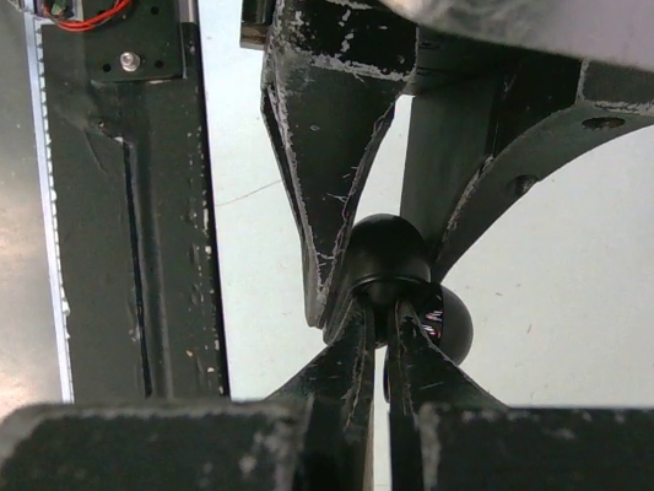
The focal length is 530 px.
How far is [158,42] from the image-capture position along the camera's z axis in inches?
16.34

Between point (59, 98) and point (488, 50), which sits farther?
point (59, 98)

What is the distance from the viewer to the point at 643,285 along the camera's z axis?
0.39m

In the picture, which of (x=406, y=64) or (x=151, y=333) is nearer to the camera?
(x=406, y=64)

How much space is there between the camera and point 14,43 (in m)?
0.43

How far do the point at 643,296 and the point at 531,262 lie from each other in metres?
0.10

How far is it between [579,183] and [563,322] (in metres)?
0.11

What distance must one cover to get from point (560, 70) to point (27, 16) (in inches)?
18.01

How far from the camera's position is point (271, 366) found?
0.43 metres

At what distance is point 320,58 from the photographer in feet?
0.28

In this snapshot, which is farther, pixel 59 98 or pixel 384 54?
pixel 59 98

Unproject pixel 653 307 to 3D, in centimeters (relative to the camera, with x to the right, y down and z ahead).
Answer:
(26.1, 5.0, 39.3)

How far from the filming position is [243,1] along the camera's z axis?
15.7cm

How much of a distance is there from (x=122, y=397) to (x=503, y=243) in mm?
327

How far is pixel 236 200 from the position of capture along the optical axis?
42.5 cm

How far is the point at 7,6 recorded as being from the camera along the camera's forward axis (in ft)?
1.42

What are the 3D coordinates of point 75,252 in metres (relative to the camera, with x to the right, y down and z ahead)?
(-0.195, 0.005, 0.437)

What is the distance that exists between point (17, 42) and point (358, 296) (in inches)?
16.41

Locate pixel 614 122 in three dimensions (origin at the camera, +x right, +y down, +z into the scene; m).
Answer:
(0.054, -0.023, 0.094)

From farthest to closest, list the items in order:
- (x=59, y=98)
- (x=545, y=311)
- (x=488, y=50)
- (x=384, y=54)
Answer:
1. (x=59, y=98)
2. (x=545, y=311)
3. (x=488, y=50)
4. (x=384, y=54)

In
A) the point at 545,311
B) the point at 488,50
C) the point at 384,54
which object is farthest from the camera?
the point at 545,311

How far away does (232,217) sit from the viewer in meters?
0.43

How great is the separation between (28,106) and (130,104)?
8.0cm
